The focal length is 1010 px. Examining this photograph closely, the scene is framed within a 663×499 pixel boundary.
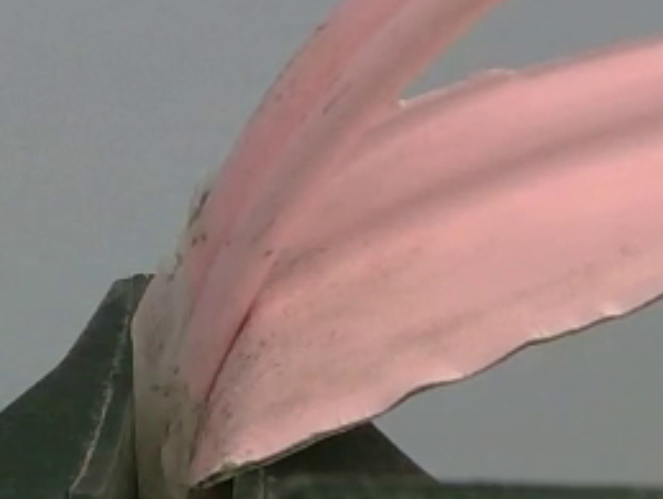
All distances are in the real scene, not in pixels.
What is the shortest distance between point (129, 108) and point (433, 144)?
0.472m

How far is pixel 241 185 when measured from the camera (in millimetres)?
103

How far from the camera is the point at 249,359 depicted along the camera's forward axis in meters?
0.096

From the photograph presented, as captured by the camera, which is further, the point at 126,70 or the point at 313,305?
the point at 126,70

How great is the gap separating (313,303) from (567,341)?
49.5cm

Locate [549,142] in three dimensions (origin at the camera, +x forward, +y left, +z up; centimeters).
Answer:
(10.1, -2.1, 1.1)

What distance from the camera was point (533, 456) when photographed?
62.3 centimetres

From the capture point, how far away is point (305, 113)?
99 mm

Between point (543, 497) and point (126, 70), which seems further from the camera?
point (126, 70)

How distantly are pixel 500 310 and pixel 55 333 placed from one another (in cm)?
60.2

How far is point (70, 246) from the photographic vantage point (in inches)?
24.19

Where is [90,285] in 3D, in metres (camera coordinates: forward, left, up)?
(0.627, 0.152, -0.022)

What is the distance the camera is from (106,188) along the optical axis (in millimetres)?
587

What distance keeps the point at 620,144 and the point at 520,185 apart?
0.41 inches

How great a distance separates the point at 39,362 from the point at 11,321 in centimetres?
3.6

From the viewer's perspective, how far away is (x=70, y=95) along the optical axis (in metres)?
0.557

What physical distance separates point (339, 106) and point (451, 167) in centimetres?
1.3

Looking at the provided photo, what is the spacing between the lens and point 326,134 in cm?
9.8

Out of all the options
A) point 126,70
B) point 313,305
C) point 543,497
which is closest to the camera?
point 543,497

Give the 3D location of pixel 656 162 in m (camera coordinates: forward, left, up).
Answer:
(0.095, -0.030, 0.008)

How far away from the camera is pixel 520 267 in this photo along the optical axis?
0.301 feet

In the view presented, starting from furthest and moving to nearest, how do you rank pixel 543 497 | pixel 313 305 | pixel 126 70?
pixel 126 70, pixel 313 305, pixel 543 497
